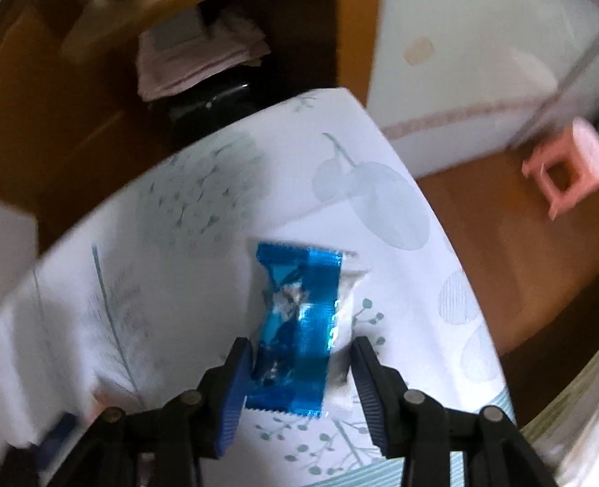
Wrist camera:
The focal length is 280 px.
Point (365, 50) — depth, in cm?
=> approximately 26.6cm
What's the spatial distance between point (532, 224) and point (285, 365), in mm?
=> approximately 1134mm
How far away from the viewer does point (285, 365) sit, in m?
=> approximately 0.112m
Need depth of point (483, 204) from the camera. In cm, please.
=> approximately 82.0cm
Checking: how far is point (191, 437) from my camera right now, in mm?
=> approximately 56mm
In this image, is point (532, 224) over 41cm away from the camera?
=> yes
